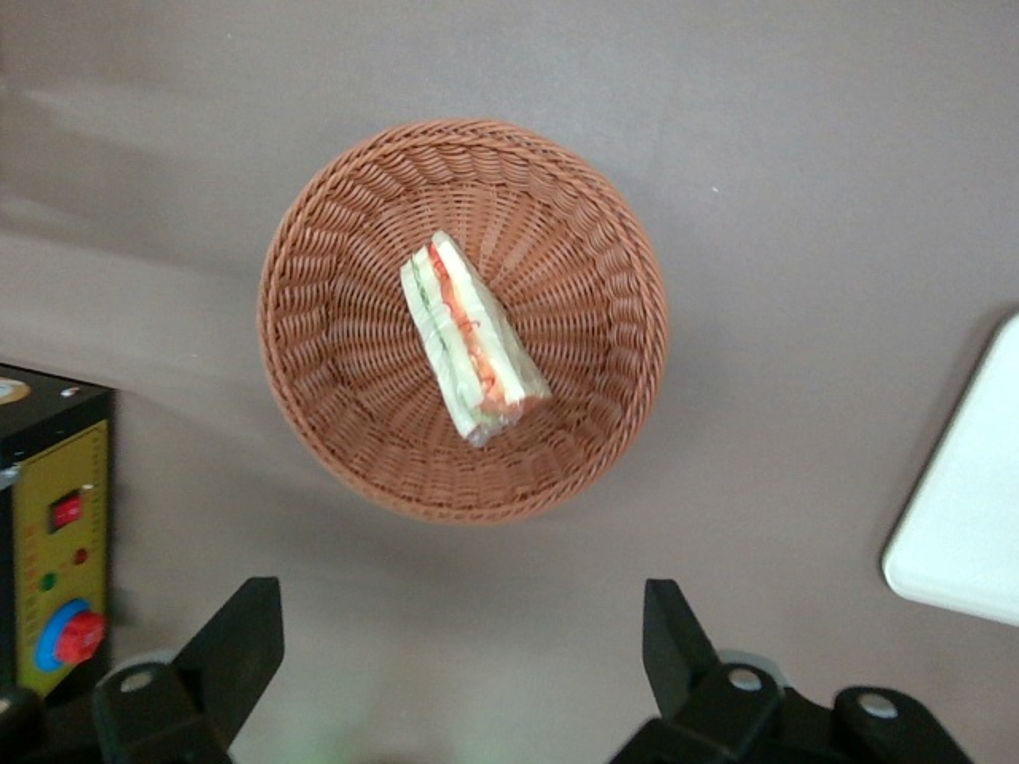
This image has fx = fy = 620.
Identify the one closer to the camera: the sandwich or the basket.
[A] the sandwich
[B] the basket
[A] the sandwich
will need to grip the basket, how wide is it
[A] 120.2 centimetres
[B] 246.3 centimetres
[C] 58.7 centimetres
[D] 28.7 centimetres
[D] 28.7 centimetres
